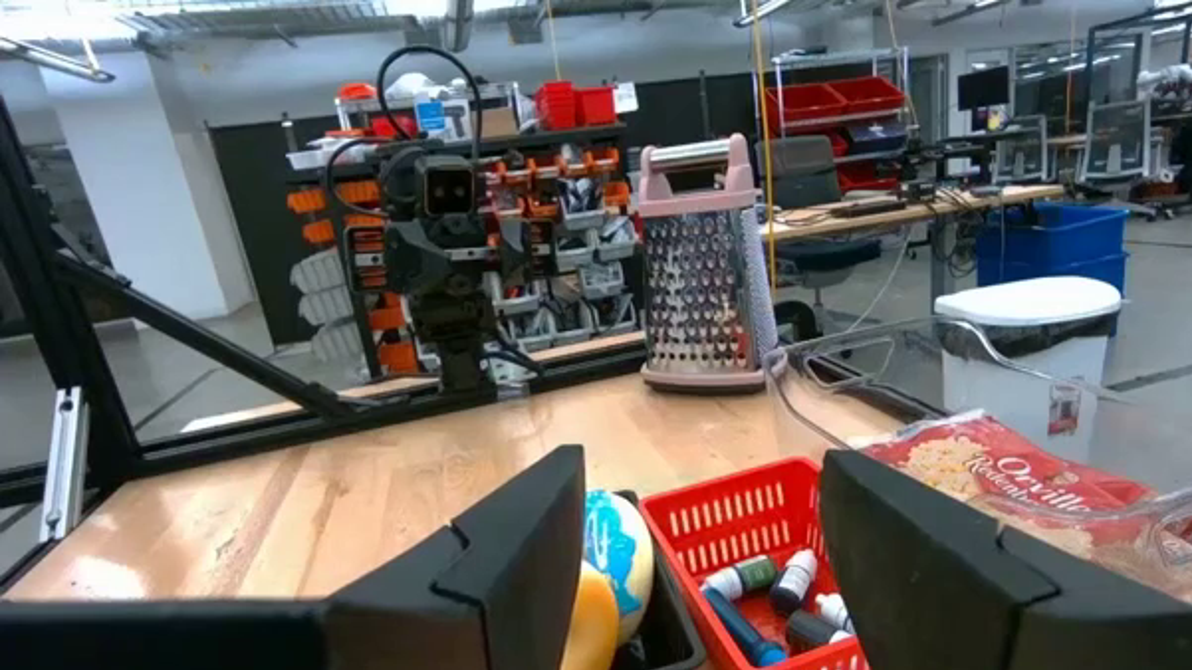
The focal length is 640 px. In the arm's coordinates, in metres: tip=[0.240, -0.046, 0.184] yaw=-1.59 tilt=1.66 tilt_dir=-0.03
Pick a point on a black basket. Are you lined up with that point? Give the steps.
Black basket: at (681, 647)
Going straight down, the gripper lands: below the picture
Error right in the picture ≈ -0.012 m
Error up in the picture ≈ 0.134 m
Picture right, in the arm's axes = (cos(yaw), sin(yaw)) = (cos(-1.59), sin(-1.59)) = (-0.019, -1.000)
Picture up, in the arm's axes = (-sin(yaw), cos(yaw)) = (1.000, -0.019)
Move = error right · picture right + error up · picture up = -0.012 · (-0.019, -1.000) + 0.134 · (1.000, -0.019) = (0.134, 0.009) m
Goal = tip + move = (0.240, -0.046) + (0.134, 0.009) = (0.374, -0.037) m
Length of the move = √(0.134² + 0.009²) = 0.134 m
Lined up (within 0.02 m)? 0.134 ≥ 0.02, so no
